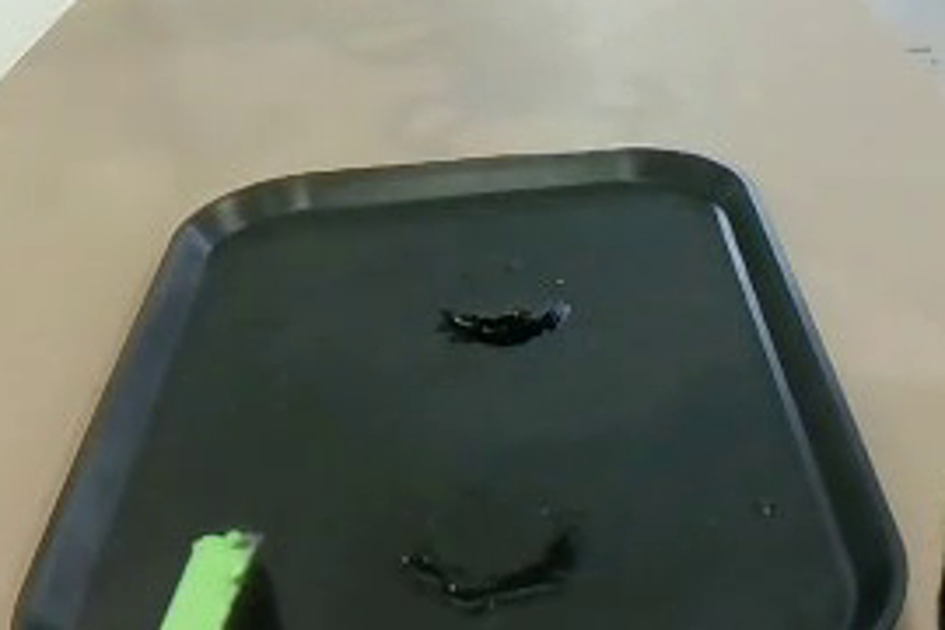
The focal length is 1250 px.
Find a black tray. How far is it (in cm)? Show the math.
Pixel: (656, 463)
Opposite edges: (70, 482), (852, 426)
Size in pixels = √((852 - 70)² + (482 - 426)²) = 784 px
Physical size ≈ 26.6 cm
Distance from the camera = focal length · physical size / size in pixels = 1250 · 26.6 / 784 = 42.4 cm
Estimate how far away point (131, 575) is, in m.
0.373
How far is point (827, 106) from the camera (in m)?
0.667
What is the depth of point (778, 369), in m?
0.452
